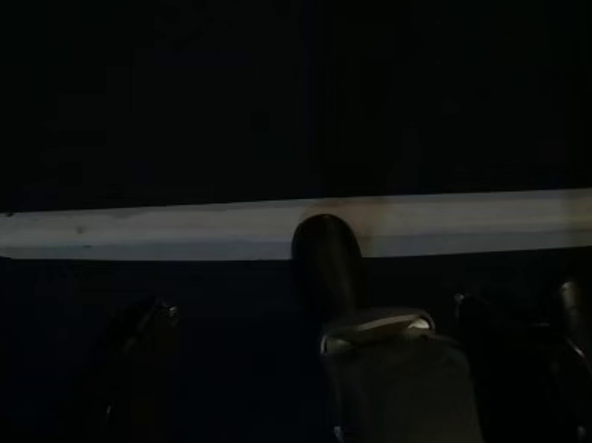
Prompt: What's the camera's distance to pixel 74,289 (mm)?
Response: 632 mm.

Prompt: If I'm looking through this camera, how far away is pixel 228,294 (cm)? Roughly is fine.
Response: 63 cm.

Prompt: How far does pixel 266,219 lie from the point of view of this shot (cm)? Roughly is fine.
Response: 63 cm.

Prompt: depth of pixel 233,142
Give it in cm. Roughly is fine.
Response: 64 cm.

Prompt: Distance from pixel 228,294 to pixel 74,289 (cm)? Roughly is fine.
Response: 16 cm.

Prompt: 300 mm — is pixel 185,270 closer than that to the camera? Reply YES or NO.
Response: NO.

